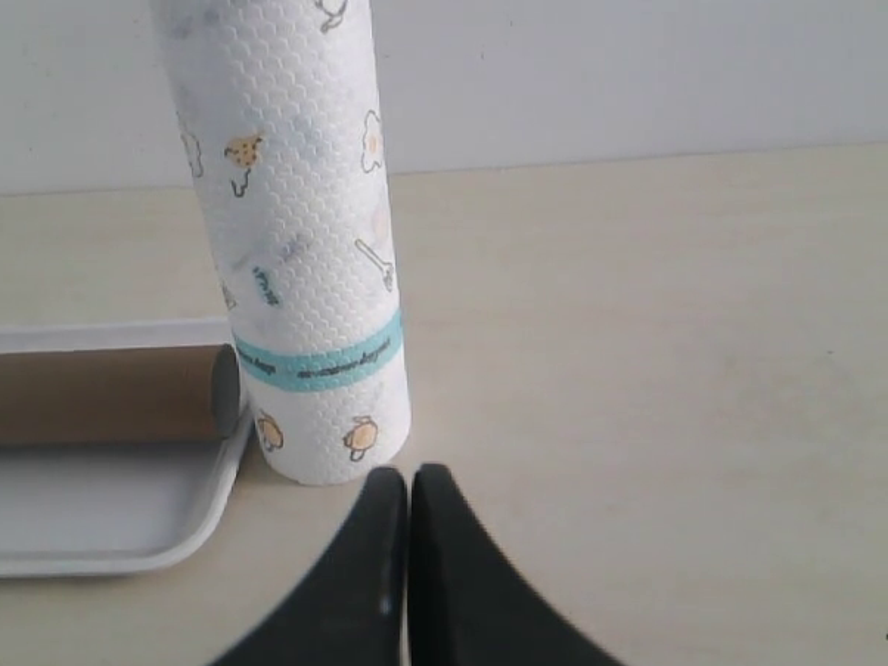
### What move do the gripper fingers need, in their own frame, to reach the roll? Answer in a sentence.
Getting the fingertips onto the roll requires moving 4.4 cm left, 0.3 cm up and 18.5 cm forward.

